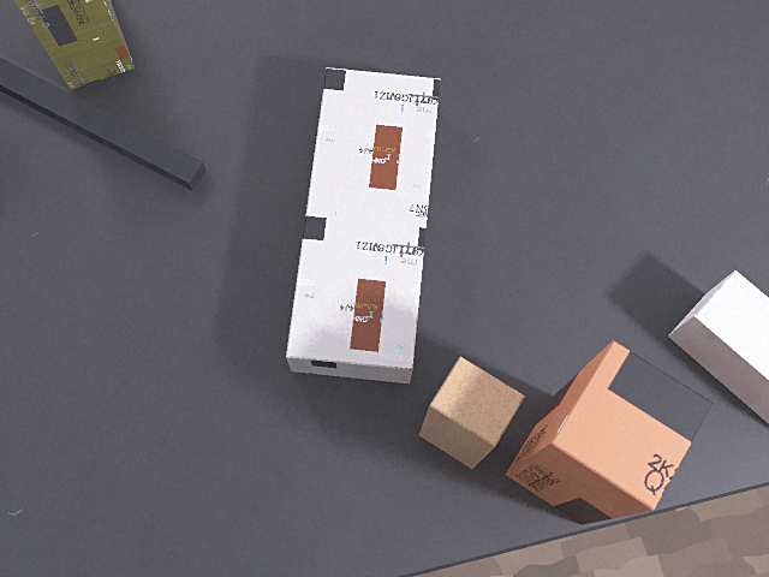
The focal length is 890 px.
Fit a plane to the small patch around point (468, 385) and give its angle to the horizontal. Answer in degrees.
0°
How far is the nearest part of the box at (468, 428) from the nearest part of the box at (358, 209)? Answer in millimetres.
20 mm
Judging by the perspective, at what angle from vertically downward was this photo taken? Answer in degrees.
17°
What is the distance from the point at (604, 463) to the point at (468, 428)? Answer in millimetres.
66 mm
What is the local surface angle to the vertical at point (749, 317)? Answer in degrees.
90°
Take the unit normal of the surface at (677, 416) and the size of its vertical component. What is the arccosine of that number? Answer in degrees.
0°
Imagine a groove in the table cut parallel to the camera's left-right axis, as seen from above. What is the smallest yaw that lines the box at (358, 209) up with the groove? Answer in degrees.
84°
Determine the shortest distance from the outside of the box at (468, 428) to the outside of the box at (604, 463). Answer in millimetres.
17 mm
